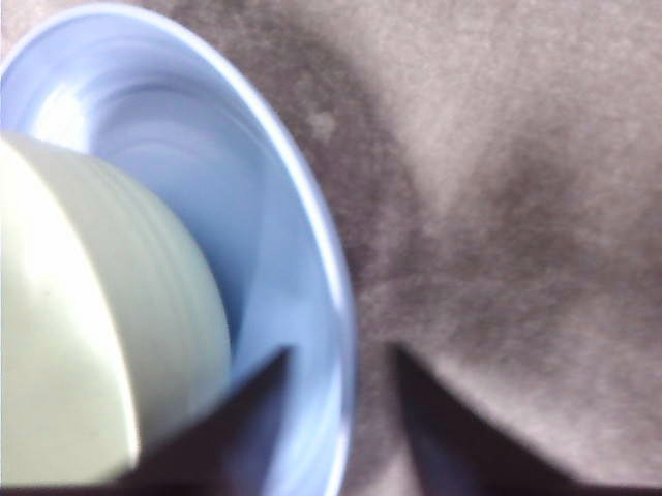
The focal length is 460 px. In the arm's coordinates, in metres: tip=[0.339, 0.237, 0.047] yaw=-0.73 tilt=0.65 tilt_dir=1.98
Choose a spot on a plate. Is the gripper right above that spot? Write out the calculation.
Plate: at (114, 83)
Going straight down, the gripper lands at: (342, 358)
Offset right in the picture ≈ -0.084 m
Offset up in the picture ≈ 0.078 m
Picture right, in the arm's axes = (cos(yaw), sin(yaw)) = (cos(-0.73), sin(-0.73)) = (0.745, -0.667)
Picture up, in the arm's axes = (-sin(yaw), cos(yaw)) = (0.667, 0.745)
Move = offset right × picture right + offset up × picture up = -0.084 × (0.745, -0.667) + 0.078 × (0.667, 0.745) = (-0.011, 0.114) m
Goal = tip + move = (0.339, 0.237) + (-0.011, 0.114) = (0.328, 0.351) m
Length of the move = √((-0.011)² + 0.114²) = 0.115 m
Lined up (within 0.02 m)? 0.115 ≥ 0.02, so no
